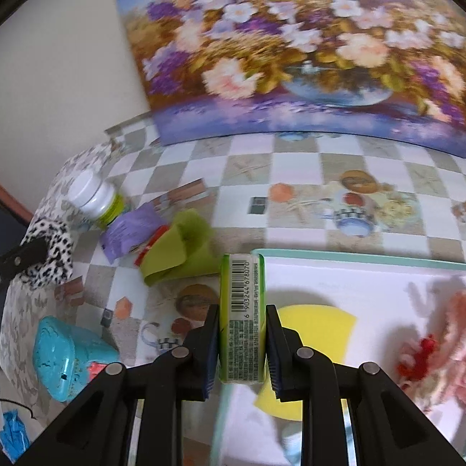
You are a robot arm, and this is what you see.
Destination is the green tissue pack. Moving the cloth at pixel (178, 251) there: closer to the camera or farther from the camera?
closer
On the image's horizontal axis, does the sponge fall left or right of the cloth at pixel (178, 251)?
right
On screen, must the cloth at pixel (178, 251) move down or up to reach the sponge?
down
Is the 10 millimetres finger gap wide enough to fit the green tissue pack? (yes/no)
no
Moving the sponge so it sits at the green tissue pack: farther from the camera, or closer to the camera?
closer
